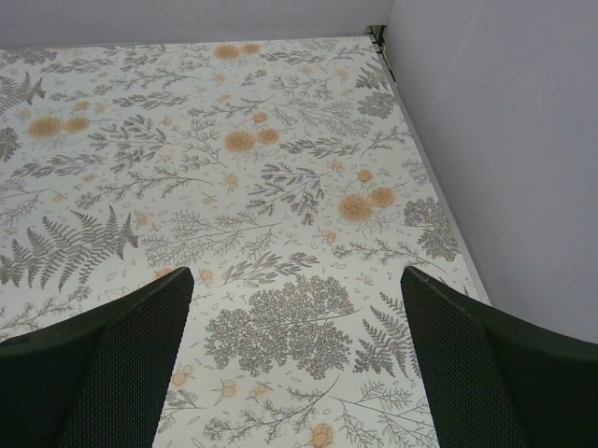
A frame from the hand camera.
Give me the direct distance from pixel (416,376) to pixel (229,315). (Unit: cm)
Pixel (416,376) and pixel (229,315) are 19.3 centimetres apart.
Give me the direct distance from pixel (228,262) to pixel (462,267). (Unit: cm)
Pixel (228,262) and pixel (462,267) are 26.5 centimetres apart.
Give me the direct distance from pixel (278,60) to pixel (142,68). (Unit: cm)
Pixel (278,60) and pixel (142,68) are 21.4 centimetres apart.
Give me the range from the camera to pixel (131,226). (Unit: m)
Pixel (131,226) is at a depth of 0.419 metres.
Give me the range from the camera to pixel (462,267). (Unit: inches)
Pixel (462,267) sits 16.5 inches from the camera.
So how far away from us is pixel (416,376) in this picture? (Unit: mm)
The distance from the camera to pixel (416,376) is 353 millimetres.
